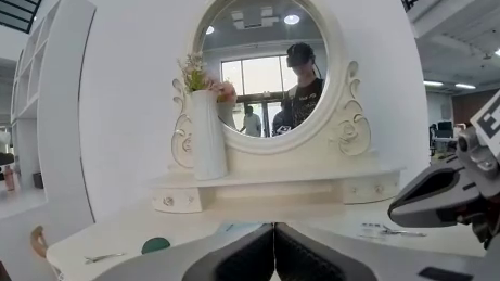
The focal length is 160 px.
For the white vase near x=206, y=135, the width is 0.08 metres.
